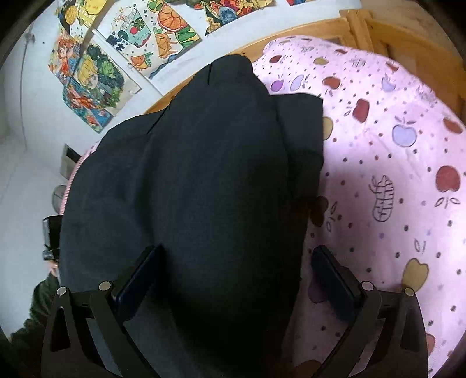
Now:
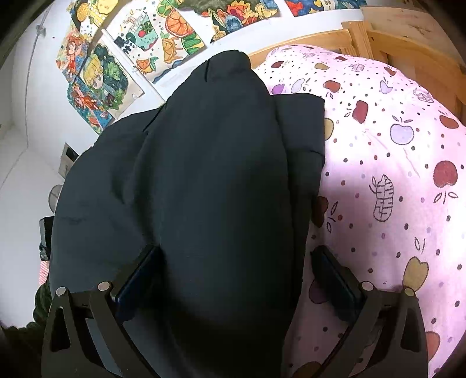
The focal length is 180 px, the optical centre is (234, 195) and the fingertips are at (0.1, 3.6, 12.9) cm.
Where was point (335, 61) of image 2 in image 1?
[334, 54]
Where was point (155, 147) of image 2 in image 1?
[159, 149]
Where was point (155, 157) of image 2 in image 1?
[159, 158]
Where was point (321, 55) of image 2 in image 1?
[320, 49]
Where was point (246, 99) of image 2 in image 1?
[247, 102]
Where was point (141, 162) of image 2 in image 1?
[145, 164]
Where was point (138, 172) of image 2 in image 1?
[142, 174]
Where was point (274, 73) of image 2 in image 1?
[273, 69]
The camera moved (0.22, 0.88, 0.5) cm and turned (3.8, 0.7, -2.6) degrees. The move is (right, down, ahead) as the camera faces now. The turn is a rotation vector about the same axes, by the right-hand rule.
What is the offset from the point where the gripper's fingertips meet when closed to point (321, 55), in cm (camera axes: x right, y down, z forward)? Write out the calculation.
Match in image 1: (320, 49)
Lens distortion: significant, but it mostly cancels in the depth
Without the rotation = (320, 49) rotated by (-3.8, -0.7, 2.6) degrees = (319, 72)
Disparity in y = 72 − 55 = 17 px
Pixels from centre = 72 − 195 = -123 px
Depth = (focal length × move down − pixels from centre × move ahead) / disparity = (180 × 0.88 − (-123) × 0.5) / 17 = (158.4 − (-61.5)) / 17 = 219.9 / 17 = 12.9 cm
Right of the camera ≈ 9.2 cm
Down from the camera ≈ -14.8 cm
Offset = (right, down, depth) − fingertips = (9.2, -14.8, 12.9) − (0.1, 3.6, 12.9) = (9.1, -18.4, 0.0) cm
Would the fingertips close on that exact spot? no
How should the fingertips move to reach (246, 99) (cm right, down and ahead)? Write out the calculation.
Match in image 1: (247, 102)
Lens distortion: significant, but it mostly cancels in the depth
Without the rotation = (247, 102) rotated by (-3.8, -0.7, 2.6) degrees = (248, 117)
Disparity in y = 117 − 99 = 18 px
Pixels from centre = 117 − 195 = -78 px
Depth = (focal length × move down − pixels from centre × move ahead) / disparity = (180 × 0.88 − (-78) × 0.5) / 18 = (158.4 − (-39)) / 18 = 197.4 / 18 = 11.0 cm
Right of the camera ≈ 0.8 cm
Down from the camera ≈ -6.6 cm
Offset = (right, down, depth) − fingertips = (0.8, -6.6, 11.0) − (0.1, 3.6, 12.9) = (0.7, -10.2, -1.9) cm
Would the fingertips close on that exact spot? no
